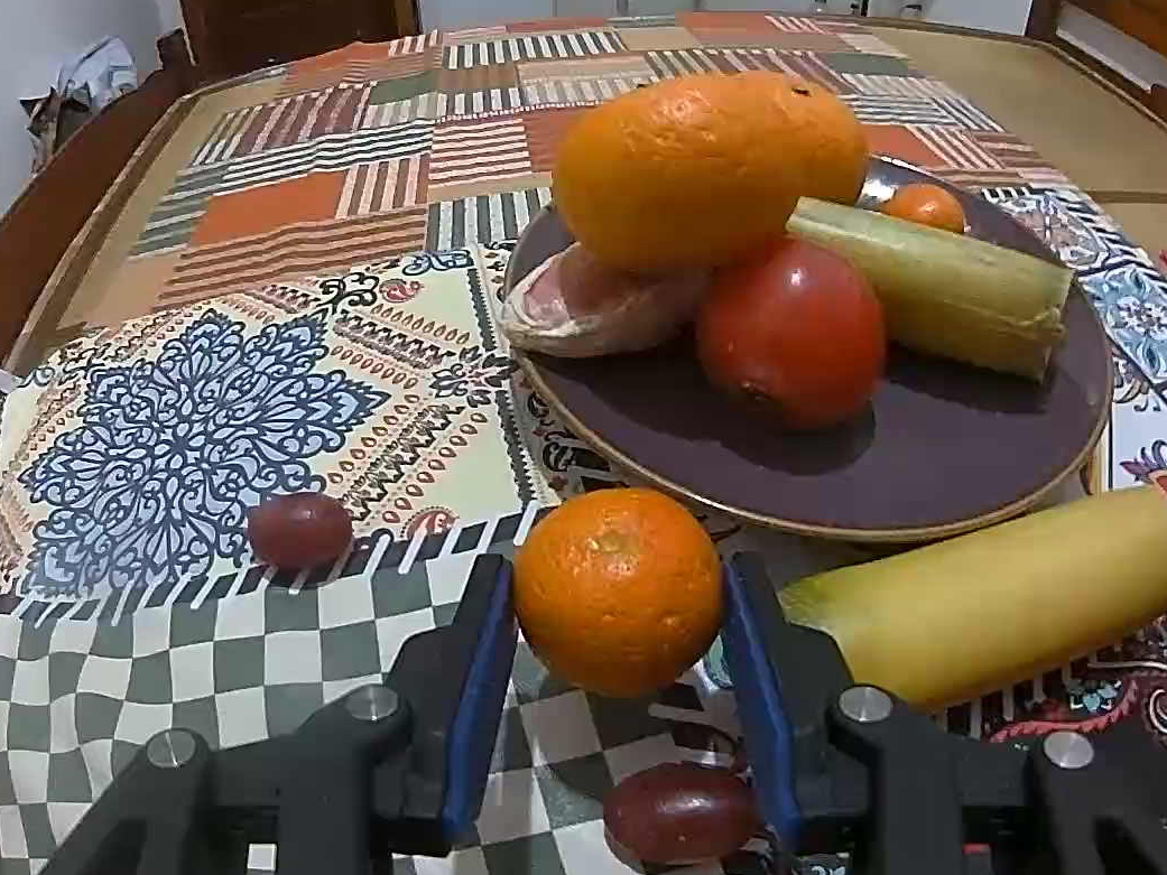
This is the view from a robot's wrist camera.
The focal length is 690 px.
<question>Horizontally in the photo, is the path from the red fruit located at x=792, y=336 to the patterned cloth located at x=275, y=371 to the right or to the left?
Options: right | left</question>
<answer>left</answer>
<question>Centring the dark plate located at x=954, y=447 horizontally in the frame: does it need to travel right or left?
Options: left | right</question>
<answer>left</answer>
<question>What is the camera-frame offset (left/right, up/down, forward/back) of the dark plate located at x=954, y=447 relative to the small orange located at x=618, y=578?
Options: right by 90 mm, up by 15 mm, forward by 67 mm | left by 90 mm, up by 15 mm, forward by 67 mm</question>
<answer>right by 90 mm, up by 15 mm, forward by 67 mm</answer>
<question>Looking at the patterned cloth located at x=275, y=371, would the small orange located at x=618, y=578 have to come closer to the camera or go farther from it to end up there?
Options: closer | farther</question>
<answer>farther</answer>
